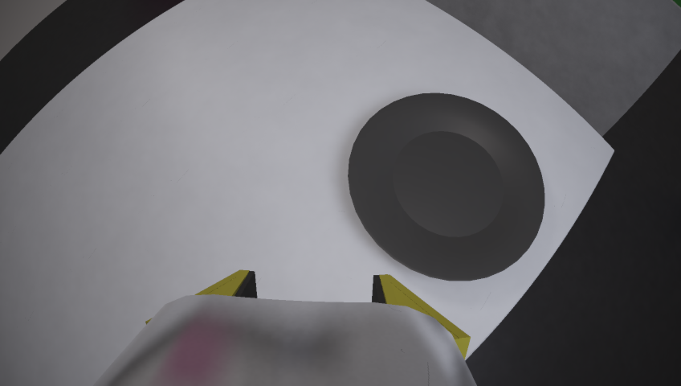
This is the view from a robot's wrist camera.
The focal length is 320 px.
Query: Please report the distance between the lens and the spot at pixel x=7, y=196. (Unit: cm) No need to be exact. Spell it out.
Result: Thirty-eight centimetres.
Query: Compute the depth of the plate @ x=446, y=186 in camera coordinates. (Unit: cm) No need to be exact. Spell it out.
Result: Thirty-five centimetres.
Query: Find the depth of the spot at pixel x=273, y=127. (Unit: cm) No need to be exact. Spell it out.
Result: Forty centimetres.
Query: the spot at pixel x=511, y=59 further from lens than the spot at pixel x=178, y=233
(yes/no)
Result: Yes.
Query: How far does the camera sit from the spot at pixel x=231, y=95? (Unit: cm) No need to be exact. Spell it out.
Result: Forty-two centimetres.
